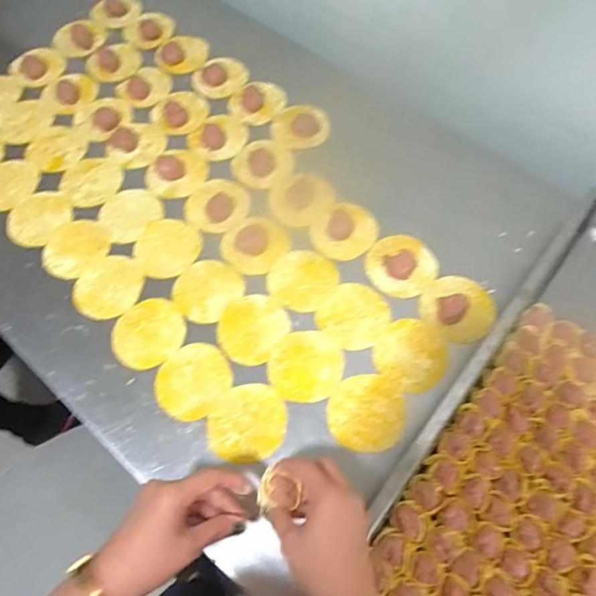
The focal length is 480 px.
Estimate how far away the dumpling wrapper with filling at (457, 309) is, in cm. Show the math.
Opposite edges: (418, 310), (496, 310)
True size: about 9.1 cm
Size in pixels = 496 - 418 = 78 px
Distance from the camera = focal length * true size / size in pixels = 480 * 9.1 / 78 = 56.0 cm
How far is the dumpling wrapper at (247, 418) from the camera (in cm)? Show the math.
Opposite edges: (206, 423), (287, 423)
True size: about 8.8 cm
Size in pixels = 287 - 206 = 81 px
Distance from the camera = focal length * true size / size in pixels = 480 * 8.8 / 81 = 52.1 cm
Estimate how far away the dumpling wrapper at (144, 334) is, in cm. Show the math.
Opposite edges: (117, 359), (177, 309)
True size: about 9.2 cm
Size in pixels = sqrt((177 - 117)^2 + (359 - 309)^2) = 78 px
Distance from the camera = focal length * true size / size in pixels = 480 * 9.2 / 78 = 56.6 cm
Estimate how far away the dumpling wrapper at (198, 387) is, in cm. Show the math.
Opposite edges: (218, 349), (163, 411)
True size: about 9.3 cm
Size in pixels = sqrt((218 - 163)^2 + (411 - 349)^2) = 83 px
Distance from the camera = focal length * true size / size in pixels = 480 * 9.3 / 83 = 53.8 cm
